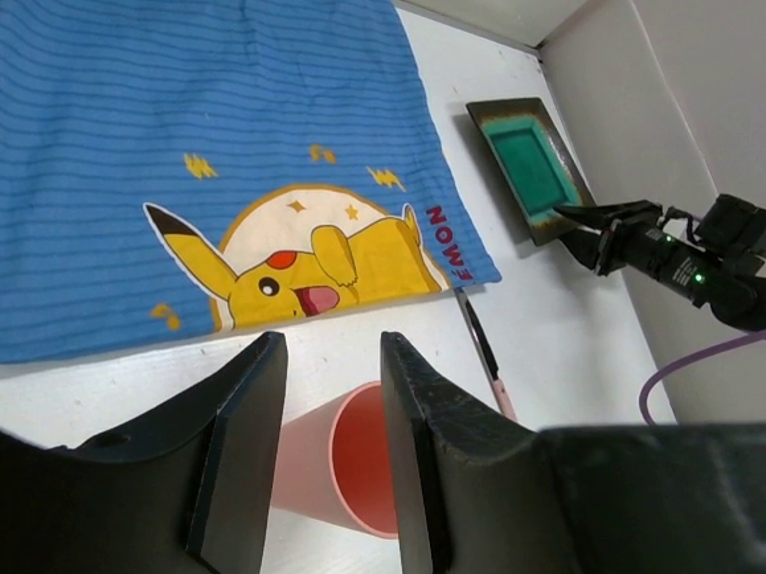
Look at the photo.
The distance separating the cloth at x=204, y=147 from the fingertips is 33.4cm.
